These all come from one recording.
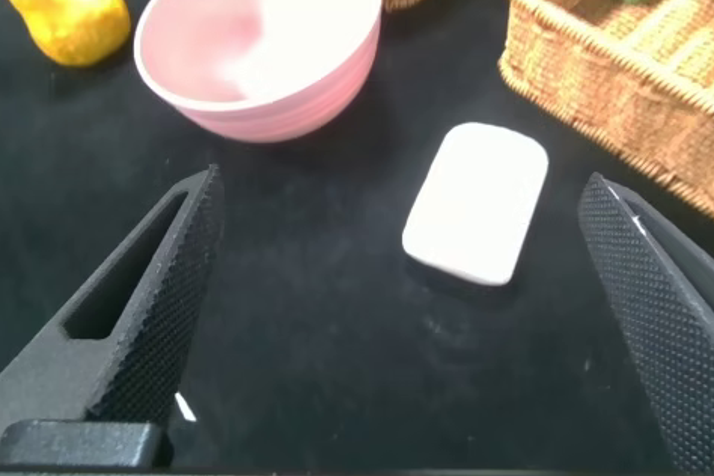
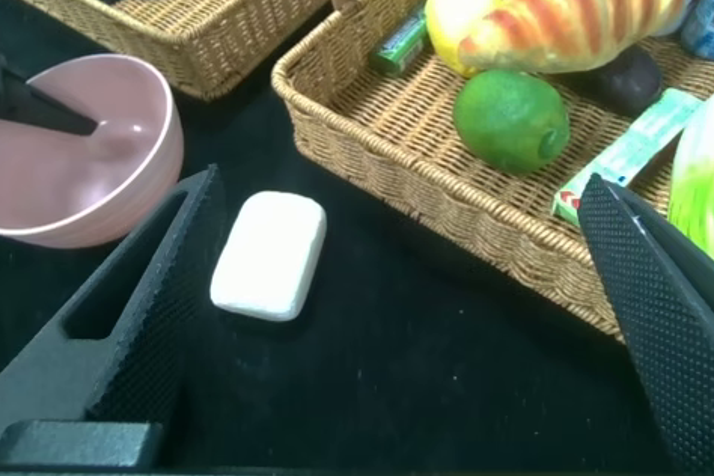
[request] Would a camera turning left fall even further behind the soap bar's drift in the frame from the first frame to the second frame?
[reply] no
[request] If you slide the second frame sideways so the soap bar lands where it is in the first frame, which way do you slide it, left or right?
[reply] right
